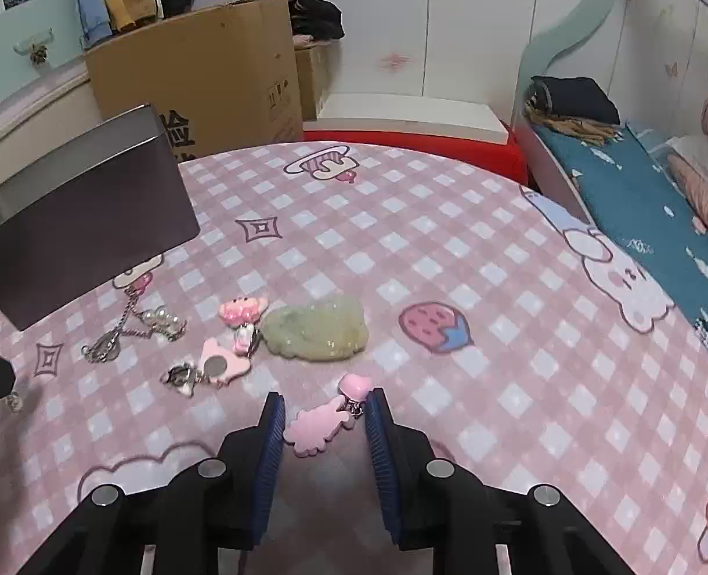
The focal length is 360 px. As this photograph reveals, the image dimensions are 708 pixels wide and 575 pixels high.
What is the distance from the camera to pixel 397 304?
0.161 meters

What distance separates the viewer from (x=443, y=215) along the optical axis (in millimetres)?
205

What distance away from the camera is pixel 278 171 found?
0.801ft

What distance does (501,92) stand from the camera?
1.202m

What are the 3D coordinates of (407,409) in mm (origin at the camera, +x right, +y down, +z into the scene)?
(20, 45, 127)

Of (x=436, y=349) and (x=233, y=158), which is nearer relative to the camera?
(x=436, y=349)

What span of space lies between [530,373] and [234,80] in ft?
2.456

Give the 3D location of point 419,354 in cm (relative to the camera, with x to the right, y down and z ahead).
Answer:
(2.7, 2.7, 14.3)

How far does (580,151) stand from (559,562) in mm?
1219

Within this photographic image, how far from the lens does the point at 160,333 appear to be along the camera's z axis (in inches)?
5.95

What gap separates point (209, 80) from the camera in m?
0.625

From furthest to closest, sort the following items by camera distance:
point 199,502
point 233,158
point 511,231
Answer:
point 233,158
point 511,231
point 199,502

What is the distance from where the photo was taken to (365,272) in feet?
0.573

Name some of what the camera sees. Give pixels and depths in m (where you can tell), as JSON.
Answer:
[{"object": "bed", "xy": [674, 214]}, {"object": "table", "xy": [499, 330], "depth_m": 0.151}, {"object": "pink charm", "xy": [317, 427], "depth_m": 0.122}, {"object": "open grey tin box", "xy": [93, 237], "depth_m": 0.156}, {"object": "pearl", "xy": [15, 402]}]

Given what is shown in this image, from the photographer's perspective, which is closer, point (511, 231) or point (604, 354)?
point (604, 354)

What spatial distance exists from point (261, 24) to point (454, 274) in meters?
0.761

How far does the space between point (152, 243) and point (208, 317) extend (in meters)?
0.067

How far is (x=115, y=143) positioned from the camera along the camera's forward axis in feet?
0.498
